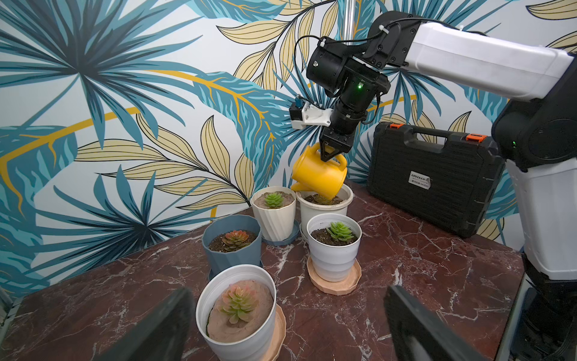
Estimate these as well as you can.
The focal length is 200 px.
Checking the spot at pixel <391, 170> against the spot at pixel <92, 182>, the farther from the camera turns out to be the spot at pixel <391, 170>.
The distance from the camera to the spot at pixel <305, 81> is 853 millimeters.
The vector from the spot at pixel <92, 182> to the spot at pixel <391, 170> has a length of 925 millimeters.
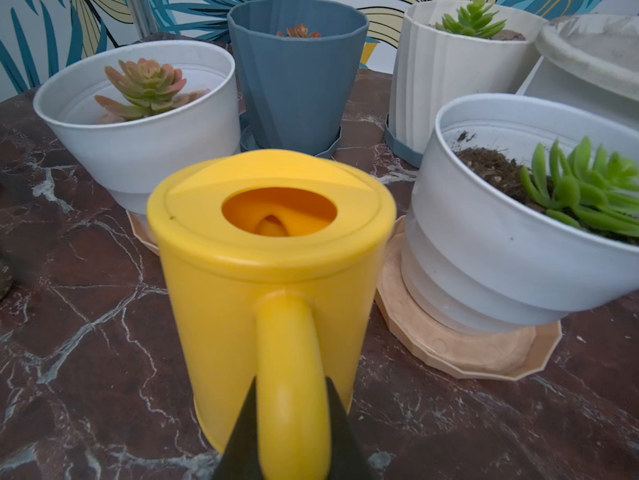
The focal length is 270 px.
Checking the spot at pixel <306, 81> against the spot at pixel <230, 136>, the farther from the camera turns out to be the spot at pixel <306, 81>.
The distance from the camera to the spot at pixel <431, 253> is 172 millimeters.
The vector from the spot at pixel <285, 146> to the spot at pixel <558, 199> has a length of 231 millimeters.
